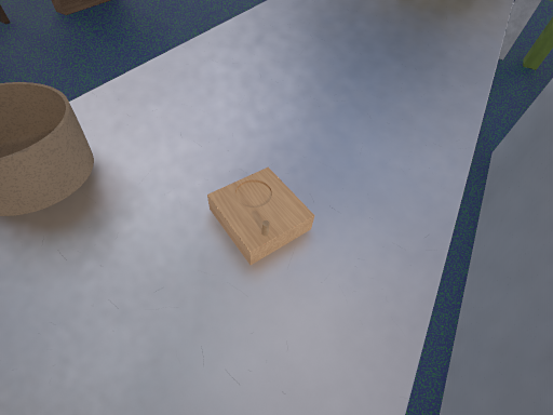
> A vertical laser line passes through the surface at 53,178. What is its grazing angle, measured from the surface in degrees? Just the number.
3
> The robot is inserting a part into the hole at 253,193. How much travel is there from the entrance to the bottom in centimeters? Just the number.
0.4
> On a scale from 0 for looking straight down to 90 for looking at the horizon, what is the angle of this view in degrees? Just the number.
39
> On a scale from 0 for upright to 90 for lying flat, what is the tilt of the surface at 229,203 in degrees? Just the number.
89
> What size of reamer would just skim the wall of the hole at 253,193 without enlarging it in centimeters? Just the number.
4.4
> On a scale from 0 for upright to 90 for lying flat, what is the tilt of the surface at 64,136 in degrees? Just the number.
1
